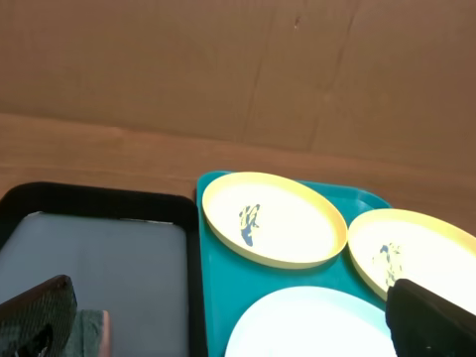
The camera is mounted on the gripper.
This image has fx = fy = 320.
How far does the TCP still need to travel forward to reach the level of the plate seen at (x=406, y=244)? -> approximately 271 millimeters
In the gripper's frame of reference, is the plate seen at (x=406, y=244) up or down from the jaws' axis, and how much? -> 190 millimeters down
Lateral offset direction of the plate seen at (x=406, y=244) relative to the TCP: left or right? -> right
